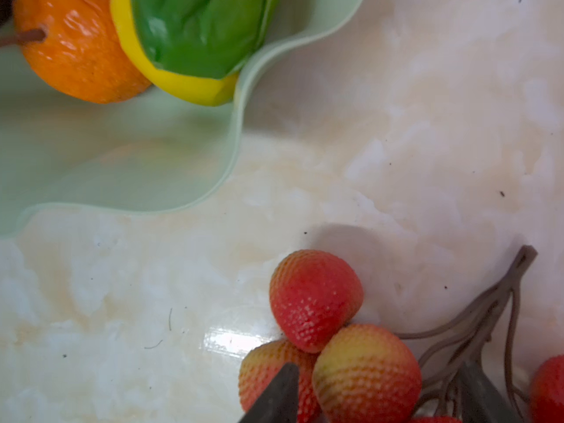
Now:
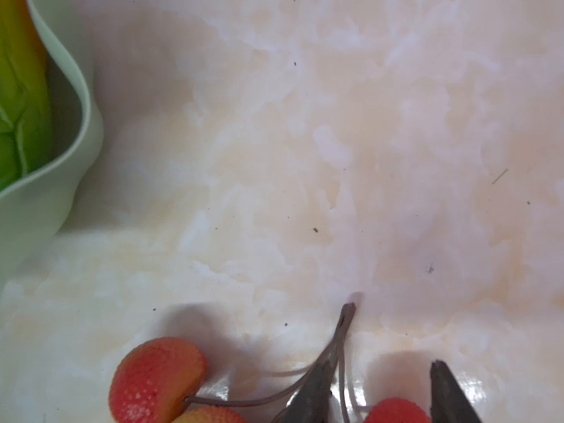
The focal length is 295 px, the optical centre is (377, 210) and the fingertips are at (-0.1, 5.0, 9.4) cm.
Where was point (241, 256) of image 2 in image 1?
[411, 201]
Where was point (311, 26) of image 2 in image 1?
out of view
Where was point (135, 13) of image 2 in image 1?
out of view
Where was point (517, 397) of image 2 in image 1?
out of view
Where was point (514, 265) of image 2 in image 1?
out of view
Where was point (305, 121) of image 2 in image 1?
[517, 69]
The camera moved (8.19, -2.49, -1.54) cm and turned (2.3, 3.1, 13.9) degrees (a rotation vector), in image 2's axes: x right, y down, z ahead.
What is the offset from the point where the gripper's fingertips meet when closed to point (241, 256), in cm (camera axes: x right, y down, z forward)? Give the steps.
In image 1: (411, 201)
Lens distortion: small
Without the rotation = (411, 201) rotated by (-2.3, -3.1, -13.9) degrees = (393, 207)
Parallax in x = 393 - 241 = 152 px
Pixels from centre = 393 - 377 = 16 px
Depth = (focal length * move right - pixels from centre * move ahead) / parallax = (295 * 8.19 - 16 * (-1.54)) / 152 = (2416.05 - (-24.64)) / 152 = 2440.69 / 152 = 16.1 cm
Right of the camera = (x - centre x) * depth / focal length = (241 - 377) * 16.1 / 295 = -7.4 cm
Down from the camera = (y - centre y) * depth / focal length = (256 - 210) * 16.1 / 295 = 2.5 cm
From the fingertips = (right, down, depth) - fingertips = (-7.4, 2.5, 16.1) - (-0.1, 5.0, 9.4) = (-7.3, -2.5, 6.7) cm
Between the fingers? no
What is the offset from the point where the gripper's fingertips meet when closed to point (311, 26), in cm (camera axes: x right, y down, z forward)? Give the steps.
In image 1: out of view, so can't triangulate
Estimated depth ≈ 16.4 cm
Right of the camera ≈ -3.7 cm
Down from the camera ≈ -9.6 cm
From the fingertips = (right, down, depth) - fingertips = (-3.7, -9.6, 16.4) - (-0.1, 5.0, 9.4) = (-3.6, -14.6, 7.0) cm
Between the fingers? no
